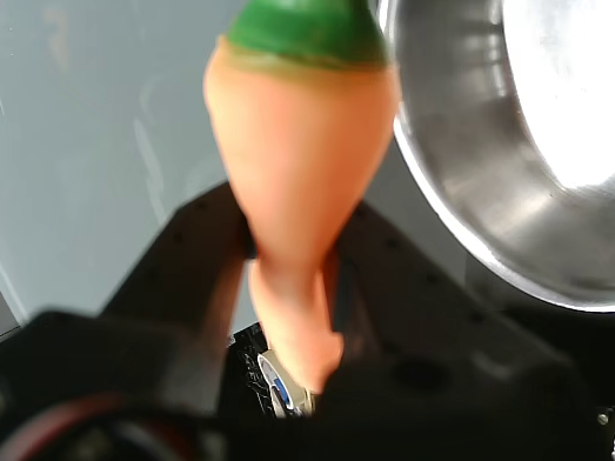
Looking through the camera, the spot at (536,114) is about 0.30 m away.
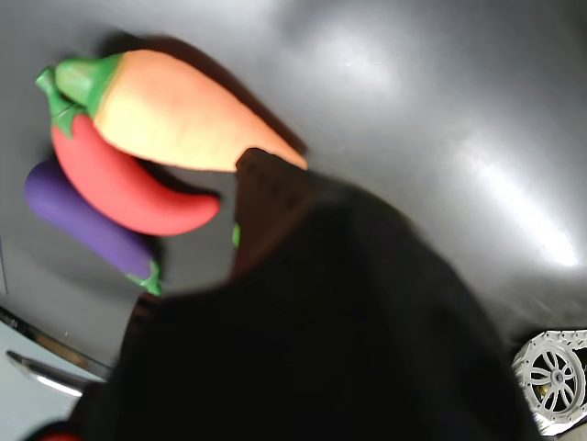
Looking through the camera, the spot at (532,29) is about 0.14 m away.
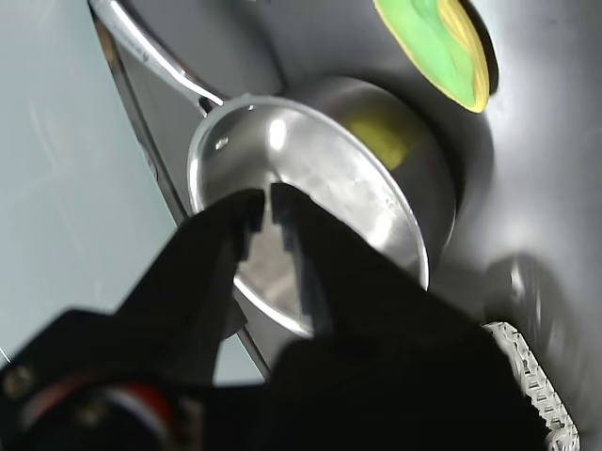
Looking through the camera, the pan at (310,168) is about 0.38 m away.
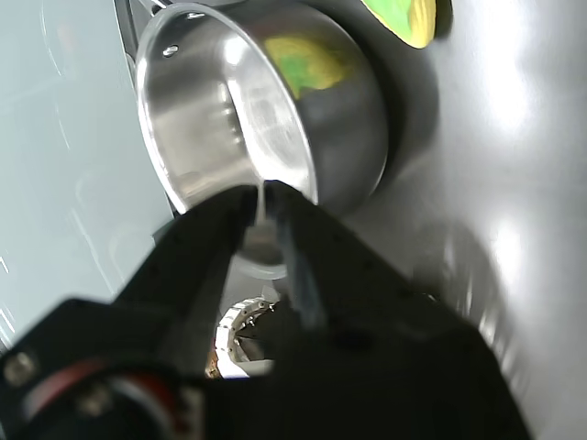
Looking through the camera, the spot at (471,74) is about 0.20 m away.
